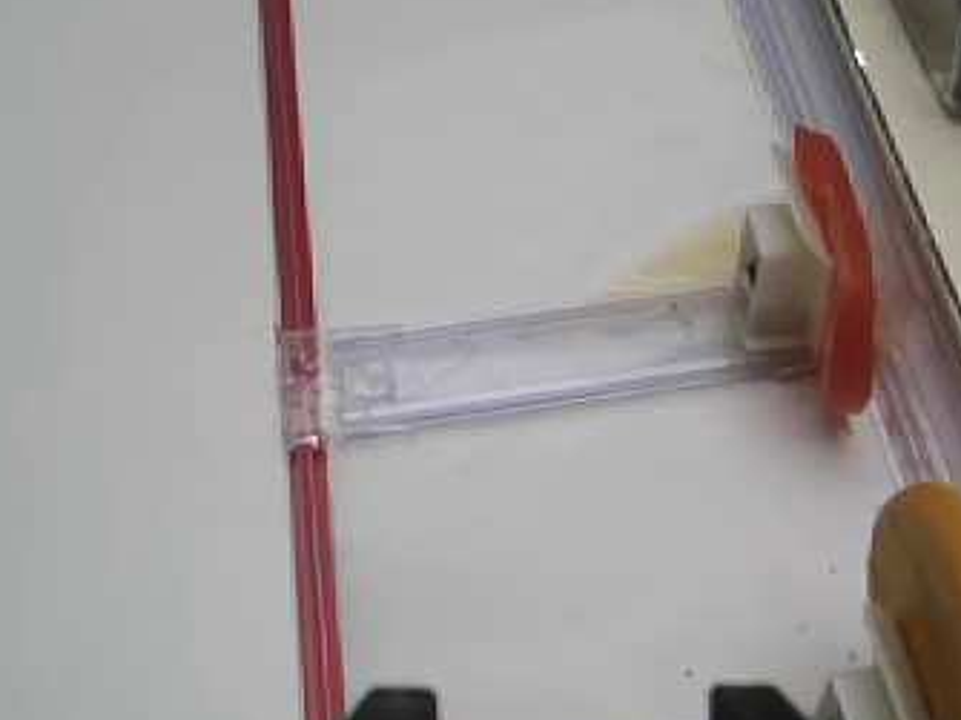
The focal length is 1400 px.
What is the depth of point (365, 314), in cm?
42.4
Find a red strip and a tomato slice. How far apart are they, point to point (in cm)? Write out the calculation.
Red strip: at (316, 586), depth ≈ 37.3 cm
Tomato slice: at (844, 328), depth ≈ 35.7 cm
Difference in the image plane ≈ 15.2 cm
Depth difference = 37.3 - 35.7 = 1.6 cm
Straight-line distance = √(difference in the image plane² + depth difference²) = √(15.2² + 1.6²) = 15.3 cm
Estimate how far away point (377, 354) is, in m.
0.416
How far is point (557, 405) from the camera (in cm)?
40.3
